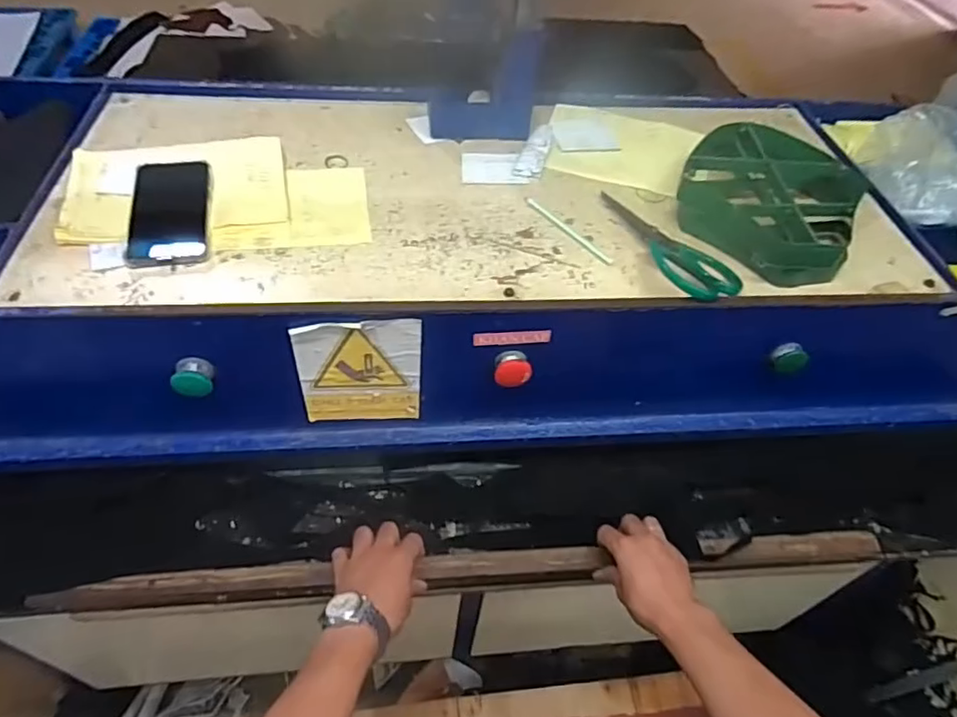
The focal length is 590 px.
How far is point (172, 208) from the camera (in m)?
0.631
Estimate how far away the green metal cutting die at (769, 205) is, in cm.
70.6
